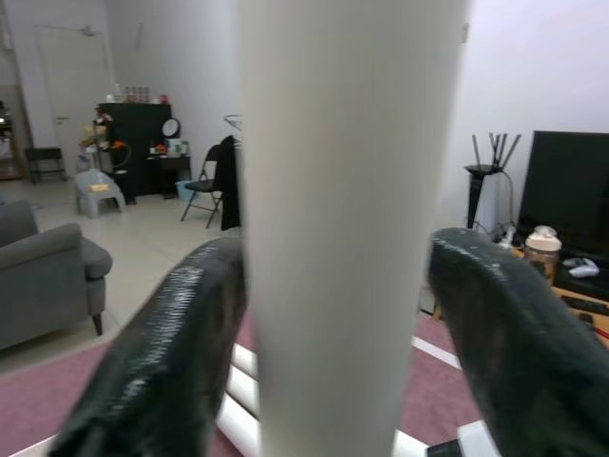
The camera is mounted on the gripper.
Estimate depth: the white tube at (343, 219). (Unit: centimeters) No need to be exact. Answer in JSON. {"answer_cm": 6}
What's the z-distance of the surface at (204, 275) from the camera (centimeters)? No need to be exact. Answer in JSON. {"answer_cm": 7}
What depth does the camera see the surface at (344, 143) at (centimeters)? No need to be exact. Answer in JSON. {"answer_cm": 6}
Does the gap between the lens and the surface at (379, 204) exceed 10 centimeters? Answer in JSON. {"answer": false}
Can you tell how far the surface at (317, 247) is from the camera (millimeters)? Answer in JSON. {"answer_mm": 64}
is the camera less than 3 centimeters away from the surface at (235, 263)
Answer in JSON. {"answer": false}
